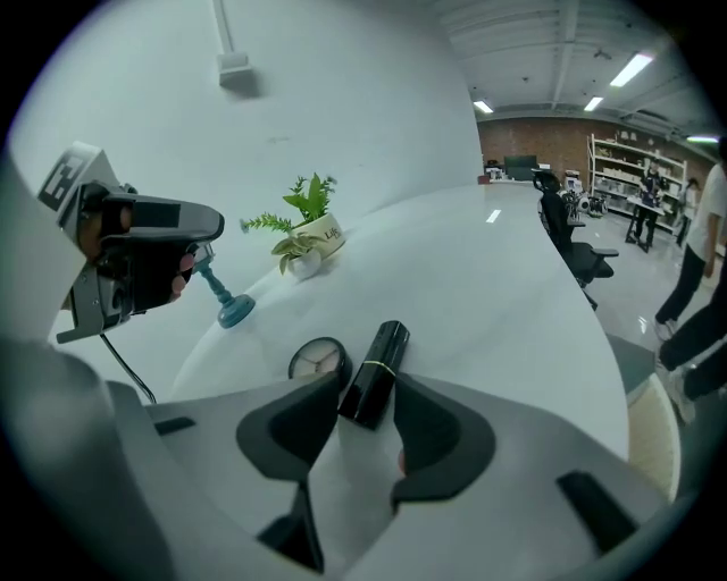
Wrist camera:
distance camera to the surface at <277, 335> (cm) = 19.3
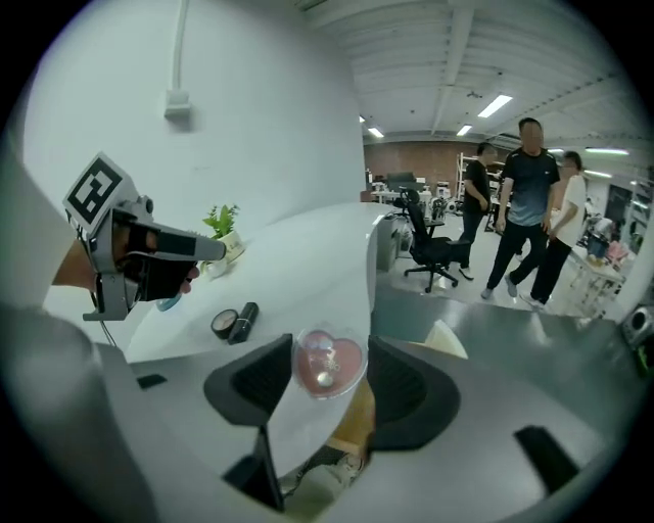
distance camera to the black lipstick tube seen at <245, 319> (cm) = 20.6
